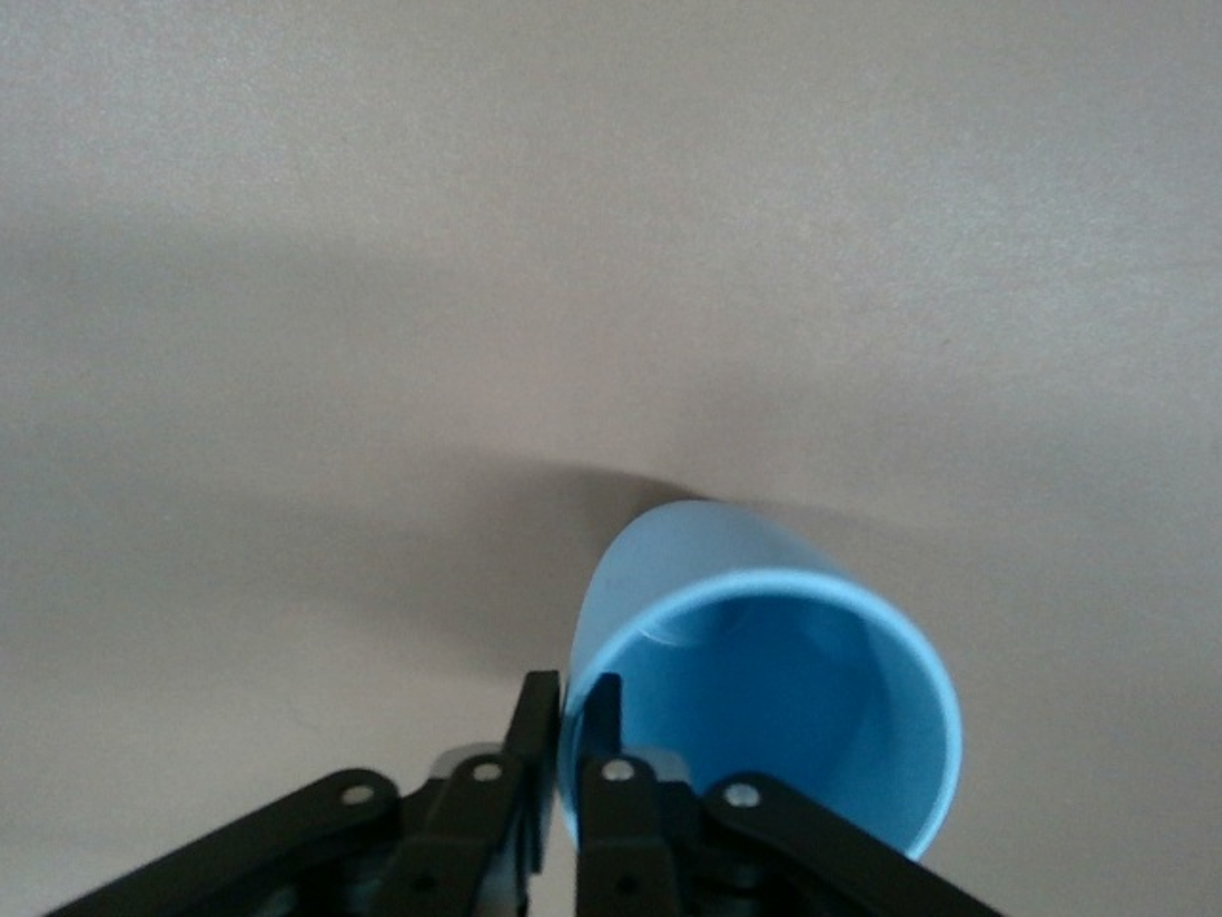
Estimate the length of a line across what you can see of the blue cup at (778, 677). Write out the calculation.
Actual size ≈ 7.8 cm
Edge pixels: (572, 664), (951, 688)
Size in the image = √((951 - 572)² + (688 - 664)²) = 380 px
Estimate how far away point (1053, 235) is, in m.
0.212
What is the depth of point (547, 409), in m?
0.222
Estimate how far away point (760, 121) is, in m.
0.202
